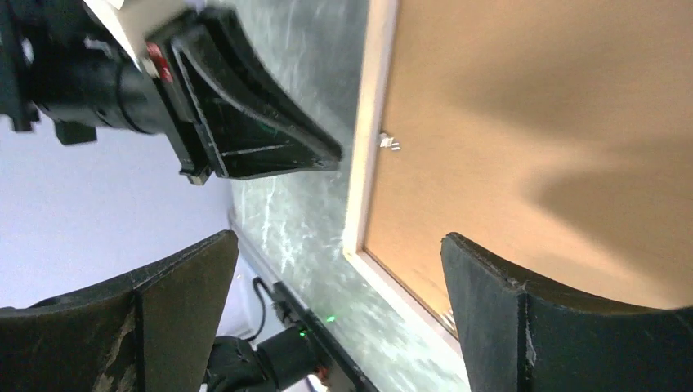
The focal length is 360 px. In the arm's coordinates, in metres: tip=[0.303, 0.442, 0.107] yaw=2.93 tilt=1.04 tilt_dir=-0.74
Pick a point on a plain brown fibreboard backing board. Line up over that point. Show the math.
Plain brown fibreboard backing board: pixel (538, 118)
Spot straight below the gripper: (457, 198)
Gap right in the picture ≈ 0.034 m
Gap up in the picture ≈ 0.048 m
Picture right, in the arm's axes = (cos(yaw), sin(yaw)) = (cos(2.93), sin(2.93)) = (-0.978, 0.210)
Picture up, in the arm's axes = (-sin(yaw), cos(yaw)) = (-0.210, -0.978)
Move = gap right × picture right + gap up × picture up = 0.034 × (-0.978, 0.210) + 0.048 × (-0.210, -0.978) = (-0.043, -0.040) m
New position = tip + move = (0.303, 0.442) + (-0.043, -0.040) = (0.260, 0.402) m
Distance to move = √((-0.043)² + (-0.040)²) = 0.059 m
Lined up already (within 0.02 m)? 0.059 ≥ 0.02, so no
